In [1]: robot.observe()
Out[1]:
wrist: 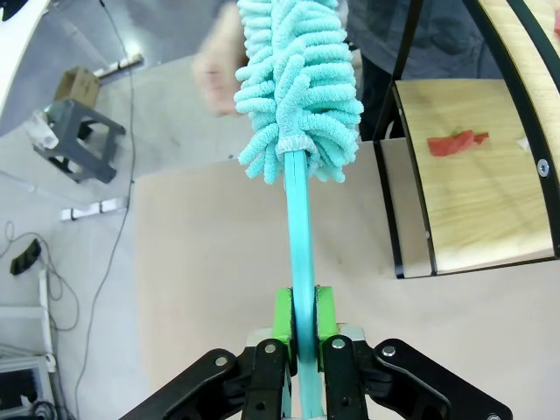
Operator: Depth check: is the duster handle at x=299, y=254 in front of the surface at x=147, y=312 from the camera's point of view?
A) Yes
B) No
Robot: A)
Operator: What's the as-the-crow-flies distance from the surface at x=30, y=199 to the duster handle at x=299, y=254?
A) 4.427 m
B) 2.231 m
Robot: B)
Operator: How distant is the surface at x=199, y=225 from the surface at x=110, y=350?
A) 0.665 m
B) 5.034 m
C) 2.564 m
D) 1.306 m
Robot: D)
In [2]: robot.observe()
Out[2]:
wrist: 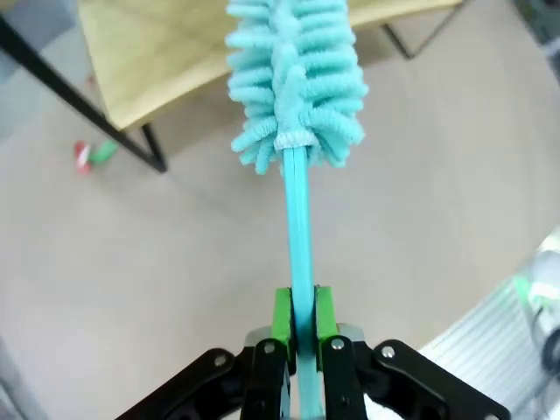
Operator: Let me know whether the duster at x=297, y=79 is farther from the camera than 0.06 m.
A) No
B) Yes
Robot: B)
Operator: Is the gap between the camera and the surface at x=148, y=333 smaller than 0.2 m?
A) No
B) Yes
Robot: A)
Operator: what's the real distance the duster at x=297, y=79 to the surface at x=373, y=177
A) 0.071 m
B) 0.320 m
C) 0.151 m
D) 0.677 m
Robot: B)
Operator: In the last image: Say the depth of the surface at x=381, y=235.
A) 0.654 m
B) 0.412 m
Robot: B)
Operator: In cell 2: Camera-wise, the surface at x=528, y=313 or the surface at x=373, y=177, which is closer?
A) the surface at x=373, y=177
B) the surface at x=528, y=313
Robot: A)
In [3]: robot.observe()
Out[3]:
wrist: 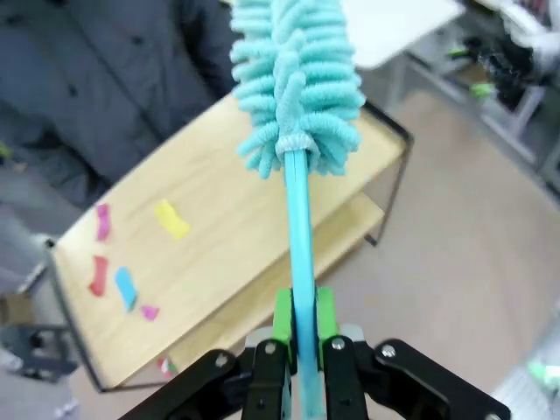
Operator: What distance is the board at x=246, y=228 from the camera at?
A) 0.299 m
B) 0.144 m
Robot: A)
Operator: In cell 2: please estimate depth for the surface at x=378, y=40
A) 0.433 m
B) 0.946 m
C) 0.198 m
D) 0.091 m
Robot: A)
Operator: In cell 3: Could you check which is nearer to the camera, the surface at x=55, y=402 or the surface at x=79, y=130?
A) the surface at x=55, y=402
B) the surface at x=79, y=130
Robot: B)
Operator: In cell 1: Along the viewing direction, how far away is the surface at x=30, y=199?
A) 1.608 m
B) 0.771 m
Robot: A)
